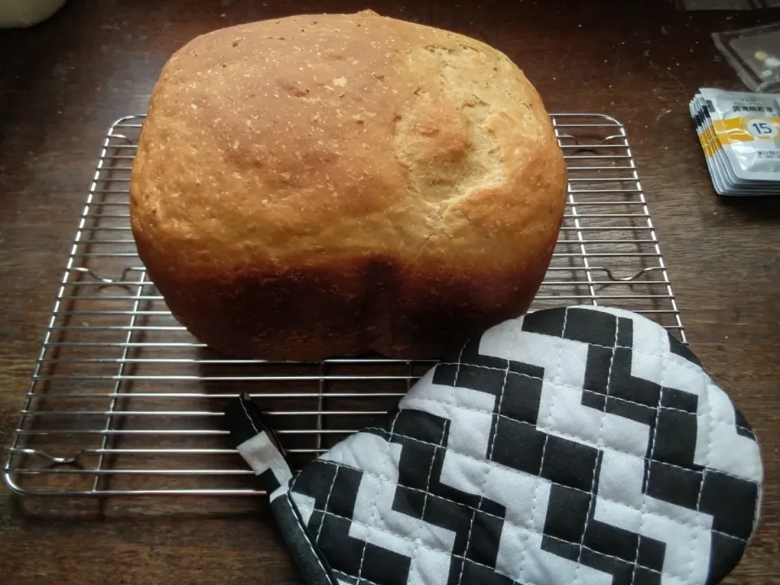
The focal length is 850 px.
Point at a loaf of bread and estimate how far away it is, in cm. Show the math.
Pixel: (344, 187)
Edge pixels: (133, 187), (565, 190)
Span in the image = √((565 - 133)² + (190 - 187)²) = 432 px
Actual span ≈ 18.0 cm
Depth = focal length · actual span / span in the image = 850 · 18.0 / 432 = 35.4 cm
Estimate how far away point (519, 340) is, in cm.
36.8
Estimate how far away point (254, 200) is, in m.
0.340
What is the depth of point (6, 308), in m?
0.450
